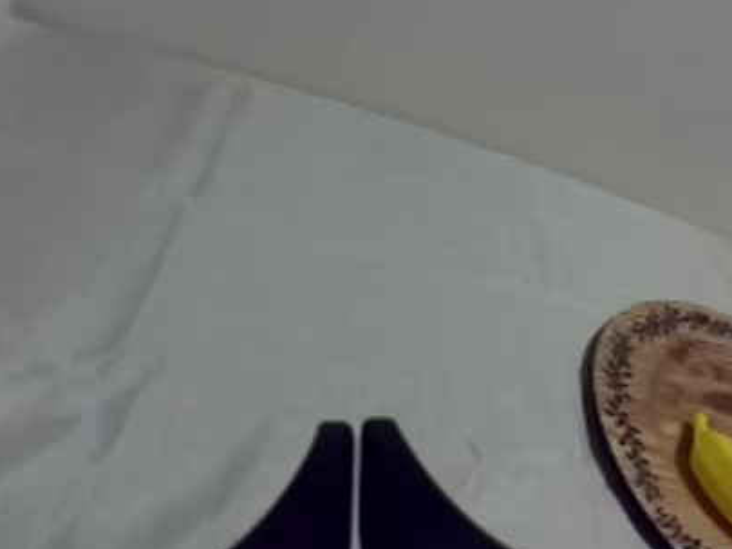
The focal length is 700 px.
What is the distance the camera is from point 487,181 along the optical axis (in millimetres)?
643

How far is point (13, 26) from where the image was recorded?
61.4cm

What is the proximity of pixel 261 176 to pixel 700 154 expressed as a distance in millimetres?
473

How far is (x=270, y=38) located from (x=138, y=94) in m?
0.150

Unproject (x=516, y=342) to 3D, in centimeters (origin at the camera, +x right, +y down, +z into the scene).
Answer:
(10.3, 4.6, 47.3)

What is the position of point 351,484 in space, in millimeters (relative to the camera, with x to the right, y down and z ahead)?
(-2, 31, 100)

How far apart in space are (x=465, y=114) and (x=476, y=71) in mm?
48

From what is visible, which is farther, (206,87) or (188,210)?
(206,87)

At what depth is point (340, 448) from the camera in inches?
4.22

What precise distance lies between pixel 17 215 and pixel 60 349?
4.83 inches

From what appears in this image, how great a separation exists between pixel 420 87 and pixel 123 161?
0.312 m

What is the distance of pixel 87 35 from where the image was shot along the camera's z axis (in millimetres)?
642

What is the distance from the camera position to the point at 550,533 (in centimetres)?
34.9

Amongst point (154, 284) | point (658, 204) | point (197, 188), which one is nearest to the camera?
point (154, 284)

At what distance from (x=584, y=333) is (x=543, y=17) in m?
0.314

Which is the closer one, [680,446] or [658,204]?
[680,446]

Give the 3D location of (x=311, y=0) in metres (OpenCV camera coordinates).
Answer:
(-0.050, -0.261, 0.631)

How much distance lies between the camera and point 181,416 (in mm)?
343

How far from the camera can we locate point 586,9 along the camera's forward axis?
2.021 feet

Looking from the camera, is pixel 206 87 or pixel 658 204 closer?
pixel 206 87

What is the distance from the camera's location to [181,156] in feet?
1.719

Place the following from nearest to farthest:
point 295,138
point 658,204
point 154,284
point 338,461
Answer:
1. point 338,461
2. point 154,284
3. point 295,138
4. point 658,204

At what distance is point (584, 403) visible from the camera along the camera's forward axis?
0.443 metres
